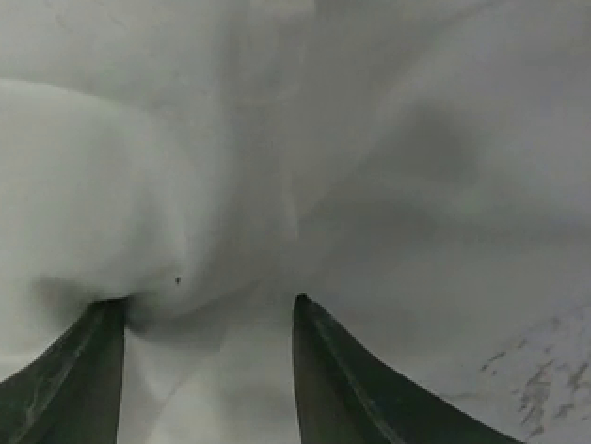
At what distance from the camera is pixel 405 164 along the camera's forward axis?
0.143m

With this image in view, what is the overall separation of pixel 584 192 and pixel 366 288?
45 millimetres

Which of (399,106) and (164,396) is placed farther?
(164,396)

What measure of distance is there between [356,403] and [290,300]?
6.5 cm

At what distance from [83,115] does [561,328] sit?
0.337 feet

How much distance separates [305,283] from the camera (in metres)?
0.155

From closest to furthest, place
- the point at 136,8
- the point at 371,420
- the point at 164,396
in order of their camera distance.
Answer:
1. the point at 371,420
2. the point at 136,8
3. the point at 164,396

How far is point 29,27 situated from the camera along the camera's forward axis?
0.412 feet

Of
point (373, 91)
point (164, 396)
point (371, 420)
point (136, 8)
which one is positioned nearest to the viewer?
point (371, 420)

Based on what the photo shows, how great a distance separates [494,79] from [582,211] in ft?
0.101

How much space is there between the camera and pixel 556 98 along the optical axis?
13.6 centimetres

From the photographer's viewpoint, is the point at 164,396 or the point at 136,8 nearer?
the point at 136,8

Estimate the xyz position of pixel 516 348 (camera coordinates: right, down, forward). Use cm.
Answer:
(4.5, 2.6, 15.5)

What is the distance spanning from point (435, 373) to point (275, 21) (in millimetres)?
81

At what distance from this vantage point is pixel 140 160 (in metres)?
0.135

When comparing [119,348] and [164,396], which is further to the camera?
[164,396]

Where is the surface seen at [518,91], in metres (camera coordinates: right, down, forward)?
(0.040, -0.023, 0.136)

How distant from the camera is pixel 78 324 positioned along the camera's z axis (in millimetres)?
126

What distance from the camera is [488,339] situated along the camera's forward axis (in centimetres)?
15.5

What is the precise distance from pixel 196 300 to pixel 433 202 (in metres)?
0.051

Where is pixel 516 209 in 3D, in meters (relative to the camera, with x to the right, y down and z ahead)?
(0.042, -0.002, 0.145)

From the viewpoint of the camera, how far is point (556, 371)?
0.510ft

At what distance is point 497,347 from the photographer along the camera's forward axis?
0.509 feet
